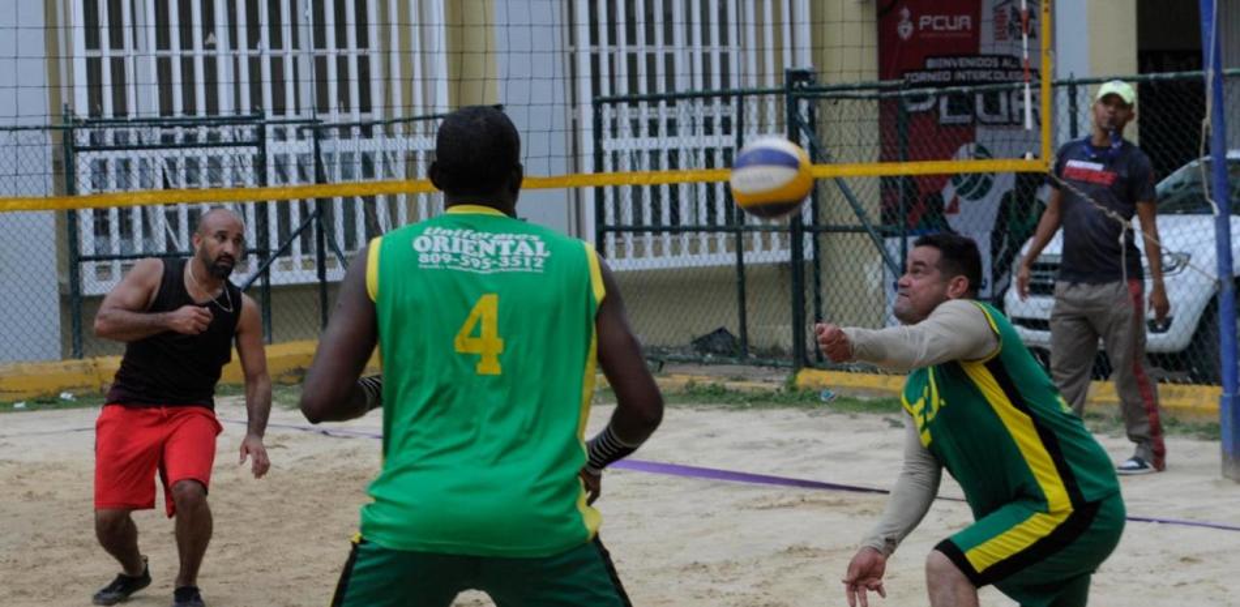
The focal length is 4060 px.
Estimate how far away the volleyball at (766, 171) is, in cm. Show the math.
Edges: (771, 134), (771, 219)
Physical size ≈ 30.3 cm
Size in pixels = 219 − 134 = 85 px
Depth = focal length × physical size ÷ size in pixels = 4060 × 30.3 ÷ 85 = 1447.3 cm
